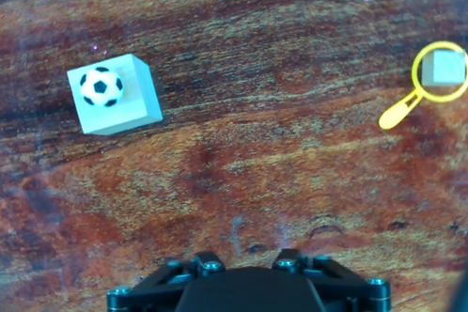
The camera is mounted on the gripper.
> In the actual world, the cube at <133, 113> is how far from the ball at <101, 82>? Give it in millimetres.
43 millimetres
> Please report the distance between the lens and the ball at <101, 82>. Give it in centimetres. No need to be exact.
35 centimetres
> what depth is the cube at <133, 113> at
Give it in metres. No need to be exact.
0.39 metres
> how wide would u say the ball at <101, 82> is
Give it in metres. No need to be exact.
0.03 metres
